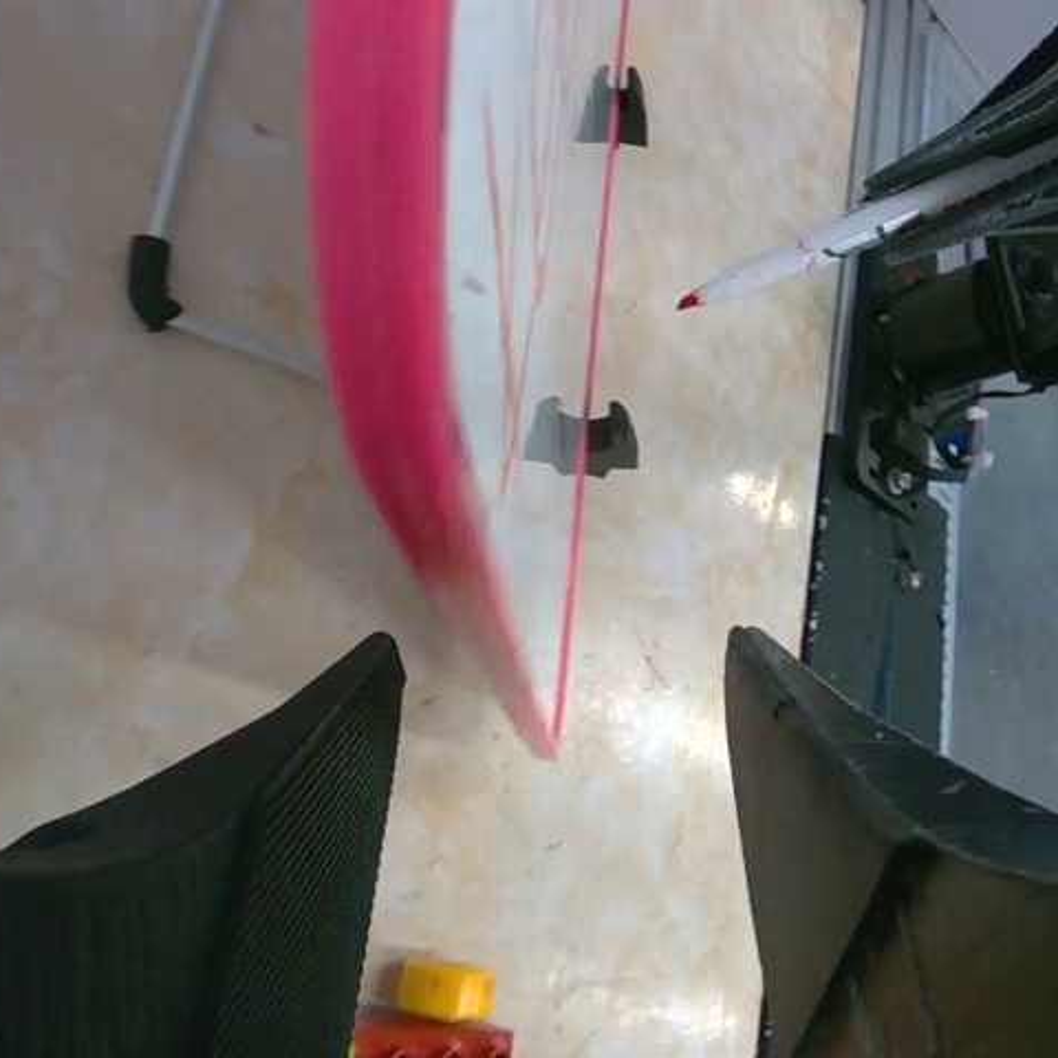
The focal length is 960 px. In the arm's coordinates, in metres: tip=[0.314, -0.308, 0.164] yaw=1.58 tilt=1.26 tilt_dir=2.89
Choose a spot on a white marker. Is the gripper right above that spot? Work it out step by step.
White marker: at (849, 232)
Where the gripper would land: (225, 720)
Gap right in the image ~ 0.080 m
Gap up in the image ~ 0.107 m
Image right, in the arm's axes = (cos(yaw), sin(yaw)) = (cos(1.58), sin(1.58)) = (-0.009, 1.000)
Image up, in the arm's axes = (-sin(yaw), cos(yaw)) = (-1.000, -0.009)
Move = gap right * image right + gap up * image up = 0.080 * (-0.009, 1.000) + 0.107 * (-1.000, -0.009) = (-0.108, 0.079) m
Target = tip + move = (0.314, -0.308) + (-0.108, 0.079) = (0.206, -0.229) m
Distance to move = sqrt((-0.108)**2 + 0.079**2) = 0.134 m
Lined up (within 0.02 m)? 0.134 >= 0.02, so no
